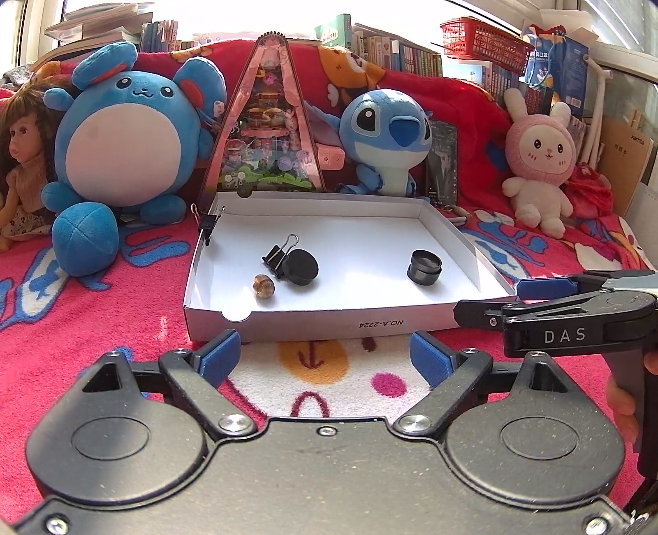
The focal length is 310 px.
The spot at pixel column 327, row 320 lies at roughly 8.7 inches from the camera.
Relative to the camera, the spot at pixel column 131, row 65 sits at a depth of 10.8 inches.
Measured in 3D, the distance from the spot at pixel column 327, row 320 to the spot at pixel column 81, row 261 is 9.5 inches.
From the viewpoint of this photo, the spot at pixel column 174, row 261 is 11.4 inches away.
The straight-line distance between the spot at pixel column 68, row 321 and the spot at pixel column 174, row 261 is 5.1 inches.
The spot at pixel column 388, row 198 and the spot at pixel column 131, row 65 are 16.0 inches apart.
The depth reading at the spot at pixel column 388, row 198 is 16.9 inches.
